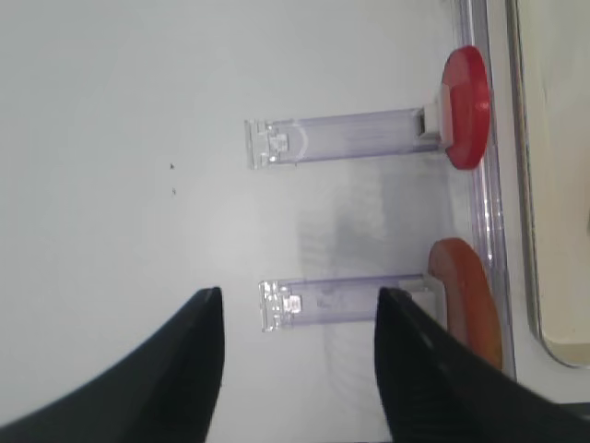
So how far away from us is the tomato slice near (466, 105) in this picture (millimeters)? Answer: 281
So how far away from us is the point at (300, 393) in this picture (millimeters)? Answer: 349
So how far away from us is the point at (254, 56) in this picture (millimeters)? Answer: 355
